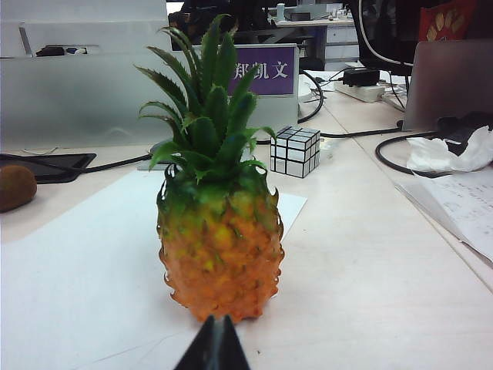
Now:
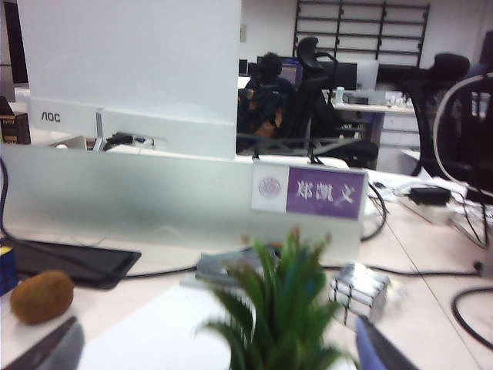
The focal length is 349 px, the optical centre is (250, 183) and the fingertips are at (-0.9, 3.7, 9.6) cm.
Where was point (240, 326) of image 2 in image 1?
[176, 105]
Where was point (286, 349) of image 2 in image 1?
[211, 99]
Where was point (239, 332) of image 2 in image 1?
[175, 110]
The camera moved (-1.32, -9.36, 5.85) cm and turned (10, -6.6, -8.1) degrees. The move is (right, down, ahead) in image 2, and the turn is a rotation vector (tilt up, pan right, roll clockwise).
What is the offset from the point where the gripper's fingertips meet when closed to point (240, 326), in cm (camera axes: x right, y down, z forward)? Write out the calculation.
Same point in image 1: (176, 105)
Lens distortion: small
Without the rotation = (176, 105) rotated by (-10, 6.6, 8.1) degrees = (225, 161)
Shift in y = 161 - 326 = -165 px
Pixels from centre = 161 - 183 = -22 px
Depth = (focal length * move down - pixels from centre * move ahead) / shift = (349 * (-9.36) - (-22) * 5.85) / (-165) = (-3266.64 - (-128.7)) / (-165) = -3137.94 / (-165) = 19.0 cm
Right of the camera = (x - centre x) * depth / focal length = (240 - 250) * 19.0 / 349 = -0.5 cm
Down from the camera = (y - centre y) * depth / focal length = (326 - 183) * 19.0 / 349 = 7.8 cm
From the fingertips = (right, down, depth) - fingertips = (-0.5, 7.8, 19.0) - (-0.9, 3.7, 9.6) = (0.4, 4.1, 9.4) cm
Between the fingers? no
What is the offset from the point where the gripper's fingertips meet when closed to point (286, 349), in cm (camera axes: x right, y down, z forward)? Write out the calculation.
Same point in image 1: (211, 99)
Lens distortion: small
Without the rotation = (211, 99) rotated by (-10, 6.6, 8.1) degrees = (259, 160)
Shift in y = 160 - 349 = -189 px
Pixels from centre = 160 - 183 = -23 px
Depth = (focal length * move down - pixels from centre * move ahead) / shift = (349 * (-9.36) - (-23) * 5.85) / (-189) = (-3266.64 - (-134.55)) / (-189) = -3132.09 / (-189) = 16.6 cm
Right of the camera = (x - centre x) * depth / focal length = (286 - 250) * 16.6 / 349 = 1.7 cm
Down from the camera = (y - centre y) * depth / focal length = (349 - 183) * 16.6 / 349 = 7.9 cm
From the fingertips = (right, down, depth) - fingertips = (1.7, 7.9, 16.6) - (-0.9, 3.7, 9.6) = (2.6, 4.2, 7.0) cm
Between the fingers? no
